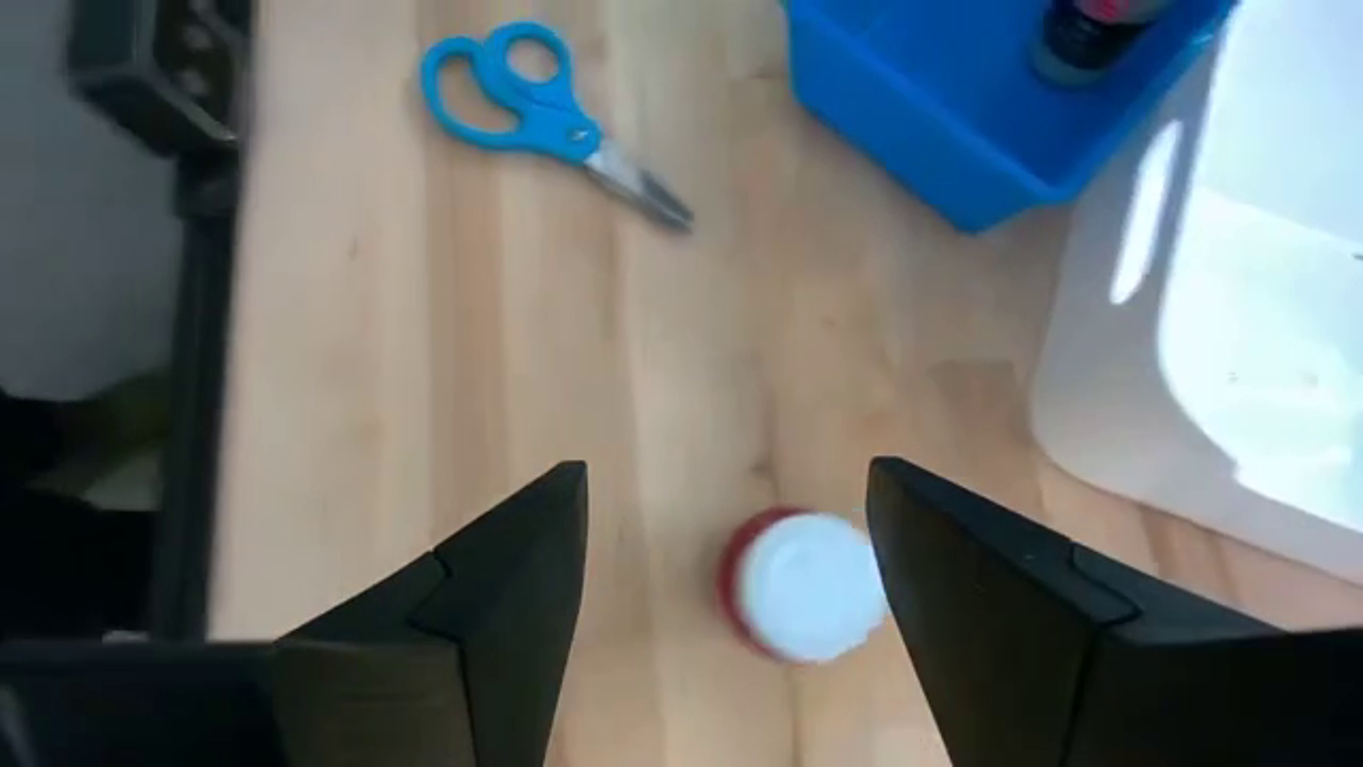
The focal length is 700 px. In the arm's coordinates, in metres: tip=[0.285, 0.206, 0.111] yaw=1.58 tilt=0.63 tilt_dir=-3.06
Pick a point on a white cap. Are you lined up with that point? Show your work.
White cap: pixel (812, 593)
Going straight down, the gripper lands at: (730, 535)
Error right in the picture ≈ 0.014 m
Error up in the picture ≈ -0.015 m
Picture right, in the arm's axes = (cos(yaw), sin(yaw)) = (cos(1.58), sin(1.58)) = (-0.009, 1.000)
Picture up, in the arm's axes = (-sin(yaw), cos(yaw)) = (-1.000, -0.009)
Move = error right * picture right + error up * picture up = 0.014 * (-0.009, 1.000) + (-0.015) * (-1.000, -0.009) = (0.015, 0.014) m
Goal = tip + move = (0.285, 0.206) + (0.015, 0.014) = (0.300, 0.220) m
Distance to move = sqrt(0.015^2 + 0.014^2) = 0.021 m
Lined up (within 0.02 m)? 0.021 >= 0.02, so no
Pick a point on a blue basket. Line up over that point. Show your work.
Blue basket: pixel (901, 82)
Going straight down, the gripper lands at: (730, 535)
Error right in the picture ≈ 0.053 m
Error up in the picture ≈ 0.131 m
Picture right, in the arm's axes = (cos(yaw), sin(yaw)) = (cos(1.58), sin(1.58)) = (-0.009, 1.000)
Picture up, in the arm's axes = (-sin(yaw), cos(yaw)) = (-1.000, -0.009)
Move = error right * picture right + error up * picture up = 0.053 * (-0.009, 1.000) + 0.131 * (-1.000, -0.009) = (-0.131, 0.052) m
Goal = tip + move = (0.285, 0.206) + (-0.131, 0.052) = (0.154, 0.258) m
Distance to move = sqrt((-0.131)^2 + 0.052^2) = 0.141 m
Lined up before the move (within 0.02 m)? 0.141 >= 0.02, so no
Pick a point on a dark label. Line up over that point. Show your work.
Dark label: pixel (1087, 41)
Going straight down, the gripper lands at: (730, 535)
Error right in the picture ≈ 0.133 m
Error up in the picture ≈ 0.174 m
Picture right, in the arm's axes = (cos(yaw), sin(yaw)) = (cos(1.58), sin(1.58)) = (-0.009, 1.000)
Picture up, in the arm's axes = (-sin(yaw), cos(yaw)) = (-1.000, -0.009)
Move = error right * picture right + error up * picture up = 0.133 * (-0.009, 1.000) + 0.174 * (-1.000, -0.009) = (-0.175, 0.131) m
Goal = tip + move = (0.285, 0.206) + (-0.175, 0.131) = (0.110, 0.337) m
Distance to move = sqrt((-0.175)^2 + 0.131^2) = 0.219 m
Lined up before the move (within 0.02 m)? 0.219 >= 0.02, so no
